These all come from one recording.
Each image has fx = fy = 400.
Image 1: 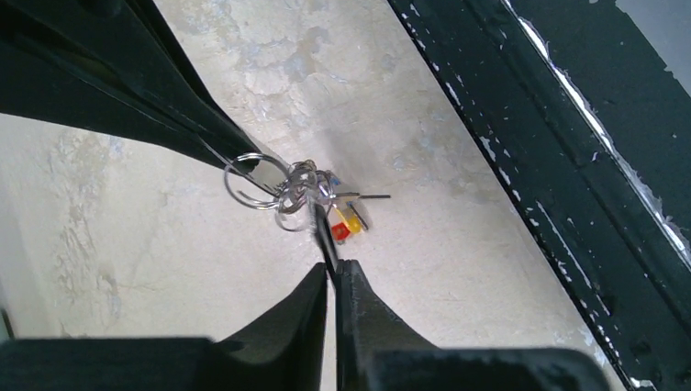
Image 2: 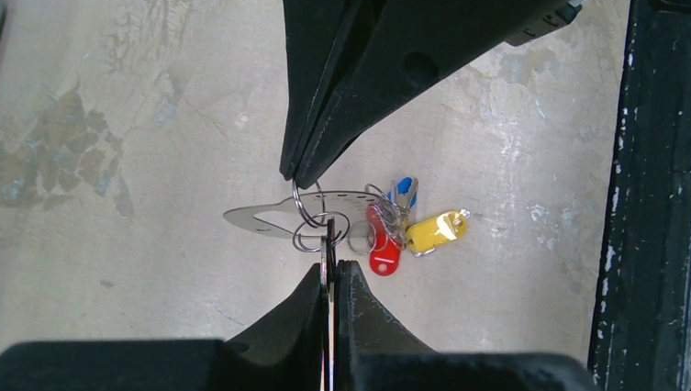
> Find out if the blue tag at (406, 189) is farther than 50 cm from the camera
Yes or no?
no
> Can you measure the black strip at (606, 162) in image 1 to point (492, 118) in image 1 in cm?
roughly 7.4 cm
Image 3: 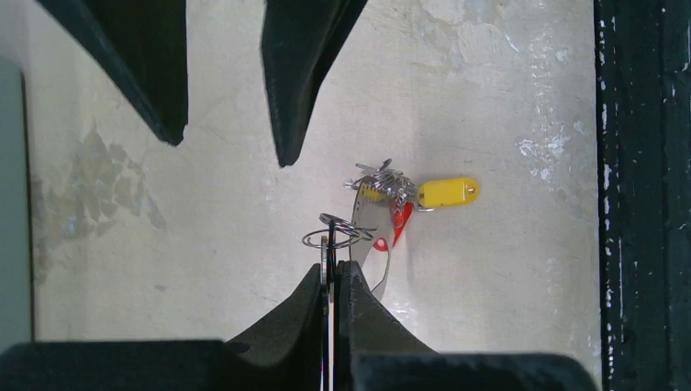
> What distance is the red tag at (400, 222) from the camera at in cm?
roughly 31.8 cm
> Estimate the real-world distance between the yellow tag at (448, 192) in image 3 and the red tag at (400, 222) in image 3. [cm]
roughly 4.5 cm
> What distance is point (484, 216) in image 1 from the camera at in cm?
roughly 26.4 cm
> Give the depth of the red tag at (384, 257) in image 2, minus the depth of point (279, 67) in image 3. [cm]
19.7 cm
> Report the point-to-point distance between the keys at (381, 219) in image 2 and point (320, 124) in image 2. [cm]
roughly 19.0 cm
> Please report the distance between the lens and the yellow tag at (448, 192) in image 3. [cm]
roughly 30.9 cm
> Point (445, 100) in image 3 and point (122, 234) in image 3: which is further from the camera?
point (122, 234) in image 3
